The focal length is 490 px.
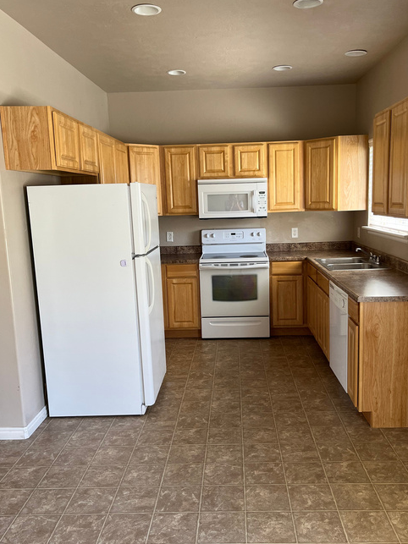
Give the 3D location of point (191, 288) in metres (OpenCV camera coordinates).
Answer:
(-0.13, 0.18, 5.28)

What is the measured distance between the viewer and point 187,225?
5.79m

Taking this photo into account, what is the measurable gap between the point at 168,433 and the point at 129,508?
0.81m

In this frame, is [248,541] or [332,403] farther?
[332,403]

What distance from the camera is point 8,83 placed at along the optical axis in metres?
3.13

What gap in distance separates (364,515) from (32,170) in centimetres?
280

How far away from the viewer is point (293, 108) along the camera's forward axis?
5.53 meters

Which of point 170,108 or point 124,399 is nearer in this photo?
point 124,399

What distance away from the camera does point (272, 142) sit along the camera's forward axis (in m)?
5.24

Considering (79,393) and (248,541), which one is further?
(79,393)

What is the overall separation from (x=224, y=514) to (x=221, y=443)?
0.72m

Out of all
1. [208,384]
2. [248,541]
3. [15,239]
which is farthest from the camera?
[208,384]

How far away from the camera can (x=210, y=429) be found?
325 cm

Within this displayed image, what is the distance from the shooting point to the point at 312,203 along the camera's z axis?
17.2 feet

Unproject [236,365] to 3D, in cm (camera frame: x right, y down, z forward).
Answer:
(30, 86, 447)

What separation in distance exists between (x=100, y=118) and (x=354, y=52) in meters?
2.69

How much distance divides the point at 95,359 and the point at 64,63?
252 cm

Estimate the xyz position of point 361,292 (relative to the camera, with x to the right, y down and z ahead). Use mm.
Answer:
(1035, 134, 3148)

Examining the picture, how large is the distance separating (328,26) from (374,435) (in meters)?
2.83

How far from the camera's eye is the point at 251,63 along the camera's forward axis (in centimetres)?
442

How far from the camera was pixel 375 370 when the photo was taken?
10.1 ft

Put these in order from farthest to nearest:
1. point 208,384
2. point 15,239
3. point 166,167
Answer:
point 166,167
point 208,384
point 15,239

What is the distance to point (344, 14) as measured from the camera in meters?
3.24
